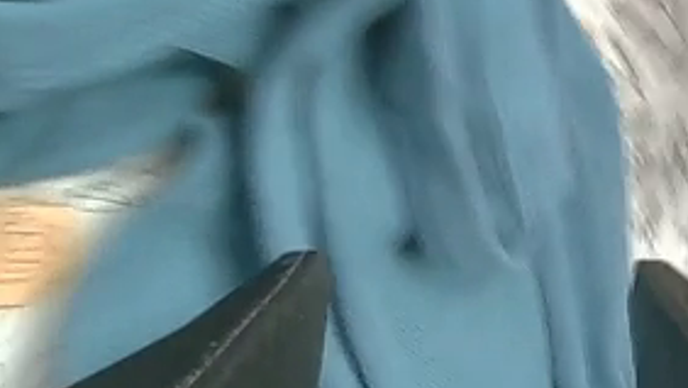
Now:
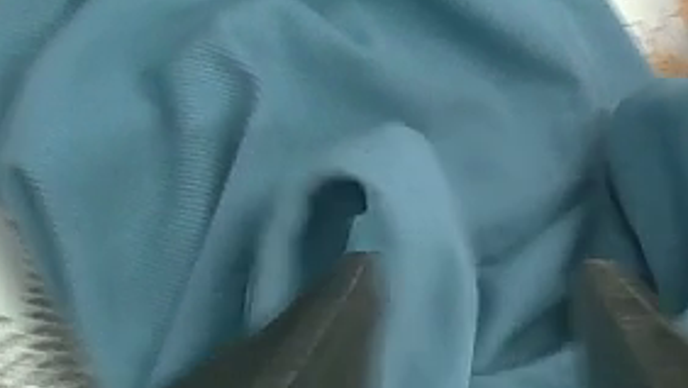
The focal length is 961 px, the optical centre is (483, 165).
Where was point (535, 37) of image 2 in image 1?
out of view
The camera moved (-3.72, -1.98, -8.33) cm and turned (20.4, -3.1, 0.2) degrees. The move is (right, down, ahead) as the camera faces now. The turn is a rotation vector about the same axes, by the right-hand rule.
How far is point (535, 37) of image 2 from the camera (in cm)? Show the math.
Match in image 1: out of view, so can't triangulate
Depth by eye ≈ 34.5 cm
